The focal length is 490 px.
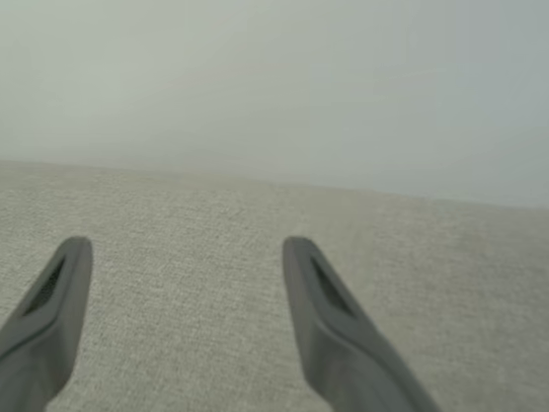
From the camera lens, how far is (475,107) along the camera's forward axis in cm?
45.2

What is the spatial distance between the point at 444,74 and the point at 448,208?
0.18 meters

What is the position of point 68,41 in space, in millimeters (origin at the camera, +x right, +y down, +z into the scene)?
(-220, -179, 494)

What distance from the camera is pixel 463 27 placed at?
0.42 m

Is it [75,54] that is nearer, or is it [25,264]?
[25,264]

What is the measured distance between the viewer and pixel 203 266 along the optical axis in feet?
0.76

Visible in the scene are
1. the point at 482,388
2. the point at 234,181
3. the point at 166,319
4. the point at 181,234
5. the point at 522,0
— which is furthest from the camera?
the point at 522,0

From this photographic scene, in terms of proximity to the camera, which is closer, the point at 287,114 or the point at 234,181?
the point at 234,181

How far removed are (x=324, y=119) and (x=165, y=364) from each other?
1.145 ft

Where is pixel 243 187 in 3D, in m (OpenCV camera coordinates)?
(-0.021, -0.013, 0.326)

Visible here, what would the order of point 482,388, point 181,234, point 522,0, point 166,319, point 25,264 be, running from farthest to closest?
point 522,0 > point 181,234 > point 25,264 > point 166,319 > point 482,388

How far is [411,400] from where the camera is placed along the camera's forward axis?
0.234 feet

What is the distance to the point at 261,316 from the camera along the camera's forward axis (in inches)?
7.85

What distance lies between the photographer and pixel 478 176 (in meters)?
0.48

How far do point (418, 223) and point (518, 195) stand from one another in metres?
0.24

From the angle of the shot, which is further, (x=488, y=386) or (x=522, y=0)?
(x=522, y=0)

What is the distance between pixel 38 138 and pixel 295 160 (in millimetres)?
320

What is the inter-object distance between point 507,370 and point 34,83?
0.54m

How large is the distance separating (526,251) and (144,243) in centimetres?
19.0

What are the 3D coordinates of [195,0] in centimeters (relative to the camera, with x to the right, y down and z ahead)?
(-7.5, -19.3, 45.2)

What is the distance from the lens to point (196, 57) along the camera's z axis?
1.564 ft

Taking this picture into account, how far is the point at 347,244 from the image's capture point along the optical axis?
0.25 m

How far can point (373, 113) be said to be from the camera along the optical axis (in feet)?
1.54
